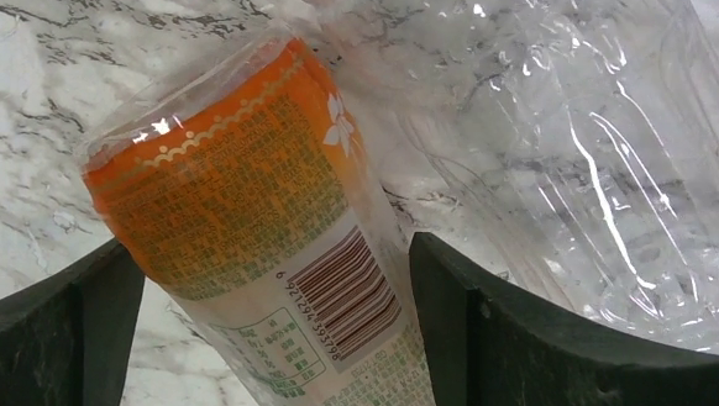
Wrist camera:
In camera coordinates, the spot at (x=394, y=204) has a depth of 18 cm.
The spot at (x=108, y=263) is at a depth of 11 cm.
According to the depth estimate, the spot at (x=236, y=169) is 10 cm from the camera.
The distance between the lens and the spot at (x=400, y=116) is 17 cm.
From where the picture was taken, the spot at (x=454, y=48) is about 16 cm away.
